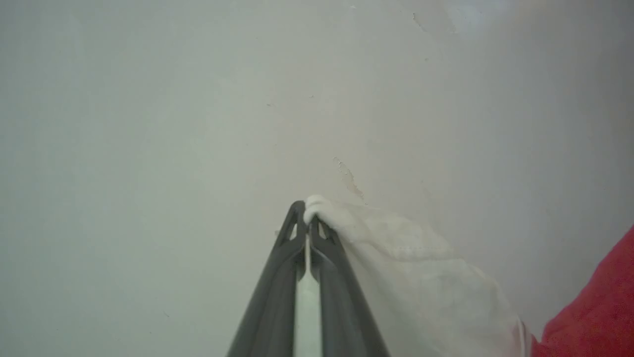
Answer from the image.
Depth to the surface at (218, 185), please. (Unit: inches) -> ~8.8 inches
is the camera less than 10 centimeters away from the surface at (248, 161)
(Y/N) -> N
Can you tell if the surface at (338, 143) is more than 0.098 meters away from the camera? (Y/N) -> Y
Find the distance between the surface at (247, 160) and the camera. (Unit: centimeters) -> ~23.0 centimeters
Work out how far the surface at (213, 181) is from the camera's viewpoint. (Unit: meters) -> ~0.223 meters
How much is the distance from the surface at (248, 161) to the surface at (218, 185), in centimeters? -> ~3.5 centimeters
